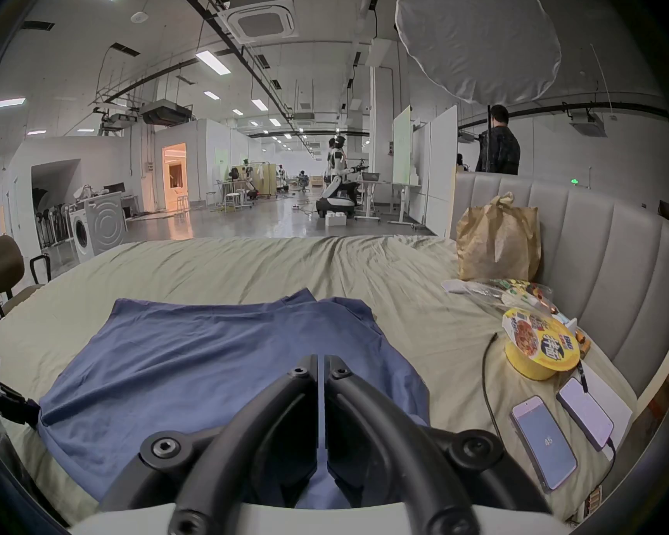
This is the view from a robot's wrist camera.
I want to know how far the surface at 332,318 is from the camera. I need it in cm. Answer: 37.3 centimeters
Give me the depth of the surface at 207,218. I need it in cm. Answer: 435.3 centimeters
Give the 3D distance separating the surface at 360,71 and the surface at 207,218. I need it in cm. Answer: 588.3 centimeters
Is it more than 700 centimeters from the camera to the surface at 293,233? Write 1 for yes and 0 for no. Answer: 0
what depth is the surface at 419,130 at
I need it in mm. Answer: 3270 millimeters
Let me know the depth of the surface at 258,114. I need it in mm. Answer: 5965 millimeters
